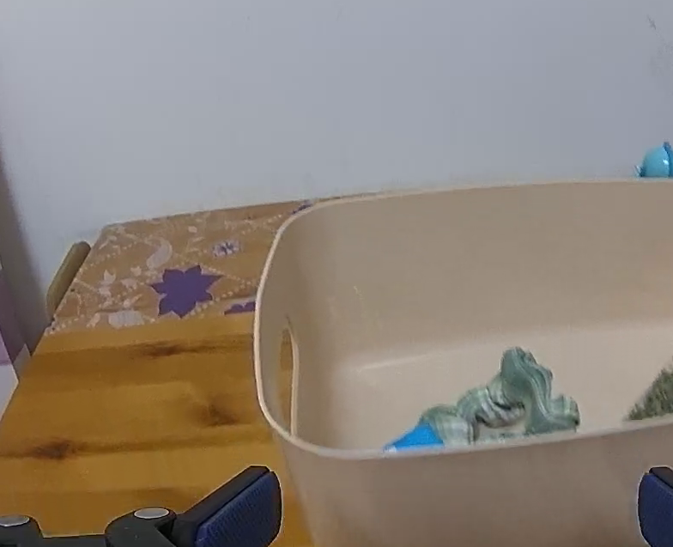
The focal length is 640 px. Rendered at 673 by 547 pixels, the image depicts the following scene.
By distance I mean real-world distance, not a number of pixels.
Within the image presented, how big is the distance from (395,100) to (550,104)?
0.163 meters

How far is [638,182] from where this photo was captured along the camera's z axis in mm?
369

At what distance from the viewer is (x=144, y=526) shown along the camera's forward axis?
0.095 meters

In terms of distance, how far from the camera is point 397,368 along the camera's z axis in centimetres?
41.6

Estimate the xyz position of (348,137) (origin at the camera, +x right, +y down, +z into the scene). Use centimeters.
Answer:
(1.0, -13.7, 64.3)

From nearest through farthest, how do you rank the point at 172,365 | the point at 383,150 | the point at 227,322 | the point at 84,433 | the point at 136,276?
the point at 84,433 → the point at 172,365 → the point at 227,322 → the point at 136,276 → the point at 383,150

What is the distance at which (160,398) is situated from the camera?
0.425 metres

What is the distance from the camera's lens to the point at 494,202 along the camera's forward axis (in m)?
0.378

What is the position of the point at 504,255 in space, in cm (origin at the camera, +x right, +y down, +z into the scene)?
(10.5, -1.2, 39.4)

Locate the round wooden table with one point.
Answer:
(138,379)

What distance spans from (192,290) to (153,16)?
270 millimetres

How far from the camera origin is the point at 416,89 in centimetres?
61.9

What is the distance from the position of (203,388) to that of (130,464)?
78mm

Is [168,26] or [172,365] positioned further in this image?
[168,26]

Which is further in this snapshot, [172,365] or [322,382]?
[172,365]

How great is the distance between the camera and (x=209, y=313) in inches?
19.93

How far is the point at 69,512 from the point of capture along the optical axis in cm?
34.2

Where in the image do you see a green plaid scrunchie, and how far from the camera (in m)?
(516,401), 0.330 m

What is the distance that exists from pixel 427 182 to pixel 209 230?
23.2cm
